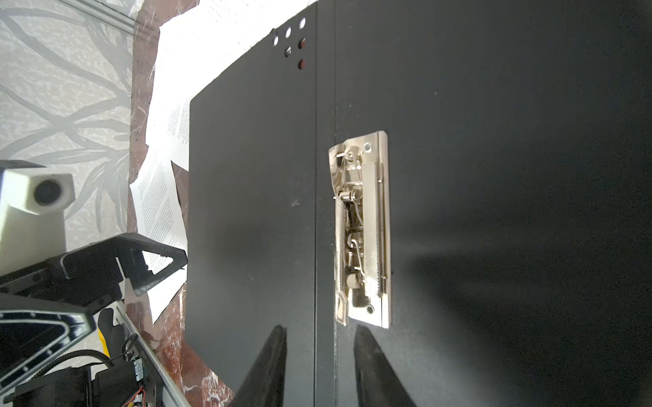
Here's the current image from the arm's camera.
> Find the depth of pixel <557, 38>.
8.5 centimetres.
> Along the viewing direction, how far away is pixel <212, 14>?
28.4 centimetres.
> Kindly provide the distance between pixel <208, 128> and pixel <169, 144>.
14.6 centimetres.
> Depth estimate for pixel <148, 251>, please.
24.3 centimetres.
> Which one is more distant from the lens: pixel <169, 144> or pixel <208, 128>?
Pixel <169, 144>.
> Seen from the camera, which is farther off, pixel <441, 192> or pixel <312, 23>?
Pixel <312, 23>.
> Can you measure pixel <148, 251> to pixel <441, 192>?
27.7 centimetres.
